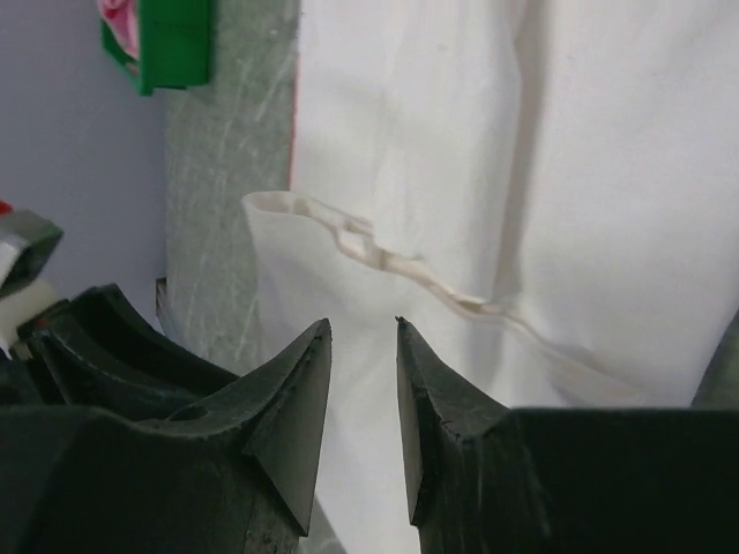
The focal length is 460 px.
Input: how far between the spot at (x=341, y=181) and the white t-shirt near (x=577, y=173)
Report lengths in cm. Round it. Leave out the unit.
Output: 15
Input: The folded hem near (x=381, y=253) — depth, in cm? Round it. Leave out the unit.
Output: 25
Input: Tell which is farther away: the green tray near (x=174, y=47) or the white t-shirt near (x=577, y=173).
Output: green tray
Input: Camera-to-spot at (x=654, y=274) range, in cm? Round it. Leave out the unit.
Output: 14
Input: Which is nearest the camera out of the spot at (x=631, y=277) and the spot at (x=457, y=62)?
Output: spot at (x=631, y=277)
